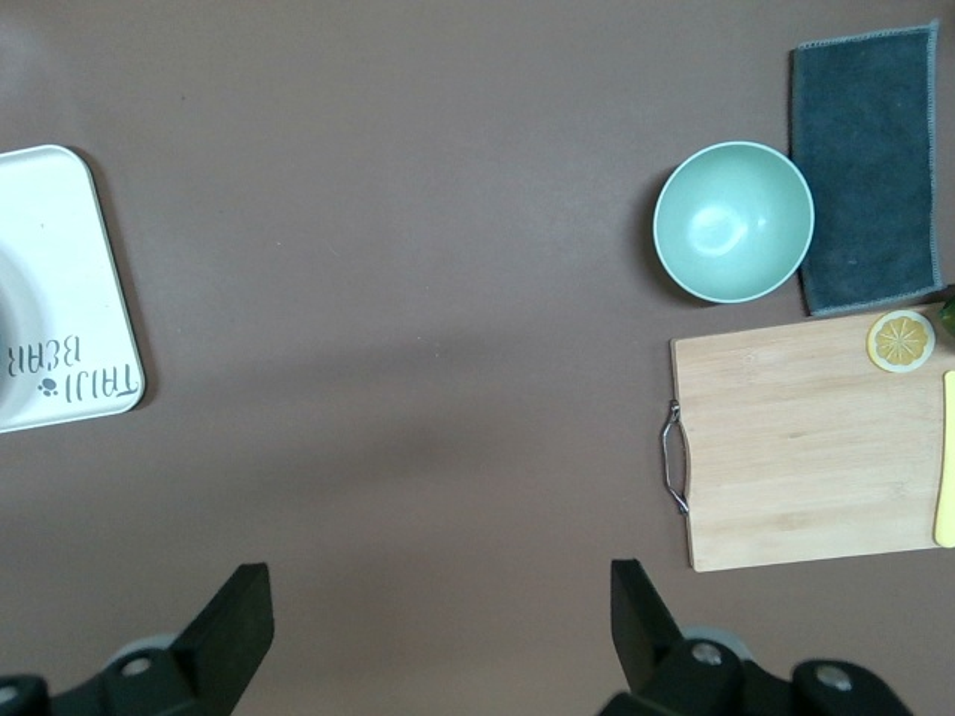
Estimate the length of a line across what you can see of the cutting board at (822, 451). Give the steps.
Real span ≈ 23.7 cm
Edge pixels: (809, 321), (833, 557)
Span in the image = sqrt((833 - 809)^2 + (557 - 321)^2) = 237 px
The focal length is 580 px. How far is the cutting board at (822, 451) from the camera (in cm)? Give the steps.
Depth = focal length * real span / span in the image = 580 * 23.7 / 237 = 58.0 cm
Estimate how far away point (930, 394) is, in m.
0.536
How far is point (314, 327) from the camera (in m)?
0.568
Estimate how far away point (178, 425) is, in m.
0.590
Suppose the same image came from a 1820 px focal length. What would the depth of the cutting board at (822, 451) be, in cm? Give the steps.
Depth = focal length * real span / span in the image = 1820 * 23.7 / 237 = 182.0 cm
